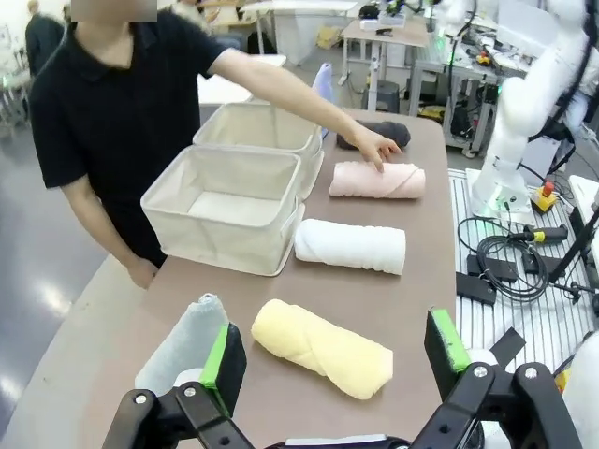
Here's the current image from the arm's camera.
farther one between the point at <178, 302> and the point at <314, 194> = point at <314, 194>
which nearer the point at <413, 108> vs the point at <95, 107> = point at <95, 107>
the point at <457, 259> distance to camera (centimetres) = 83.6
